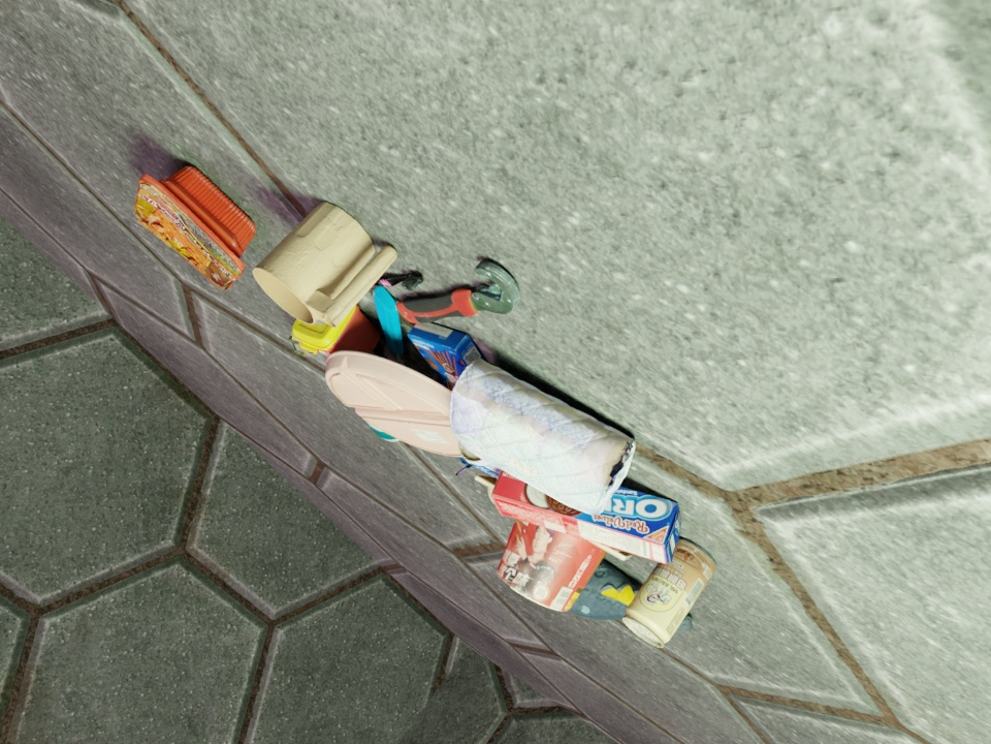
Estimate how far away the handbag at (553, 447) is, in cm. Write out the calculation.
Edges: (451, 390), (624, 480)
Physical size ≈ 20.6 cm
Size in pixels = √((624 − 451)² + (480 − 390)²) = 195 px
Focal length ≈ 950 px
Depth = focal length × physical size ÷ size in pixels = 950 × 20.6 ÷ 195 = 100.4 cm
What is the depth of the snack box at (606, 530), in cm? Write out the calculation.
Edges: (490, 489), (680, 537)
Physical size ≈ 22.0 cm
Size in pixels = √((680 − 490)² + (537 − 489)²) = 196 px
Depth = focal length × physical size ÷ size in pixels = 950 × 22.0 ÷ 196 = 106.6 cm
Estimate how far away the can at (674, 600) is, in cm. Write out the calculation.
Edges: (699, 546), (639, 638)
Physical size ≈ 12.6 cm
Size in pixels = √((699 − 639)² + (638 − 546)²) = 110 px
Depth = focal length × physical size ÷ size in pixels = 950 × 12.6 ÷ 110 = 108.8 cm
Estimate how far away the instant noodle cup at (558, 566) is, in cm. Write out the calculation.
Edges: (504, 548), (590, 580)
Physical size ≈ 12.0 cm
Size in pixels = √((590 − 504)² + (580 − 548)²) = 92 px
Depth = focal length × physical size ÷ size in pixels = 950 × 12.0 ÷ 92 = 123.9 cm
